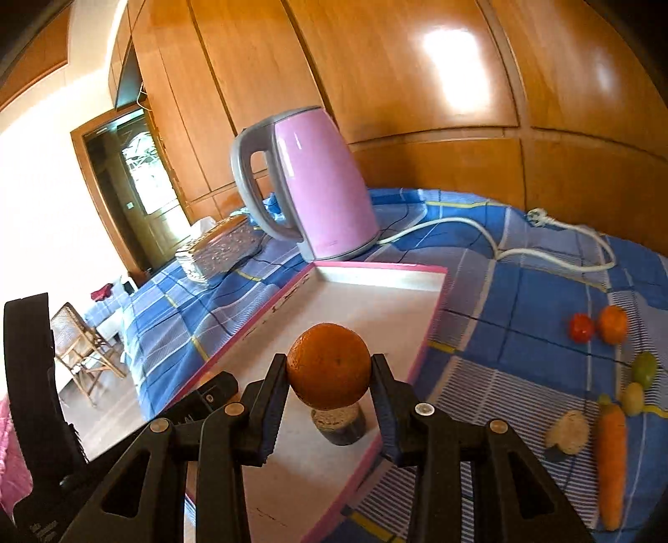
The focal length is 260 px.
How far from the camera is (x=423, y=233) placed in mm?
385

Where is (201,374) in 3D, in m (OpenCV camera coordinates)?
(-0.133, 0.087, 0.235)

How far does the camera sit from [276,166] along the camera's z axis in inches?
12.86

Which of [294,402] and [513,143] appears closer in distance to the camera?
[294,402]

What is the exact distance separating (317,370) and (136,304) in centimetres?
79.6

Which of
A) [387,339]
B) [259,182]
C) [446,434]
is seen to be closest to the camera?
[446,434]

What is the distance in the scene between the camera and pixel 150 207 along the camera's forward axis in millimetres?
3223

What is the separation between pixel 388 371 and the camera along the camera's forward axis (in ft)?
0.326

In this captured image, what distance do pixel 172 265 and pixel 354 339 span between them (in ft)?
3.017

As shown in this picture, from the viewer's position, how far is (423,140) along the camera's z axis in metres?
0.391

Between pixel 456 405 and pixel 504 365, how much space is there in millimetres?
57

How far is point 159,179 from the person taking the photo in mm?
3232

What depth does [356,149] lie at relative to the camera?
0.491m

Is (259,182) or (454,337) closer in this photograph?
(454,337)

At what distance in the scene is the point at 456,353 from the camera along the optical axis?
0.201 m

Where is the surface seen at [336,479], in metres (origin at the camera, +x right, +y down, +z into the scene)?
(0.006, 0.128, 0.141)

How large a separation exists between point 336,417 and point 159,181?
453.6 centimetres
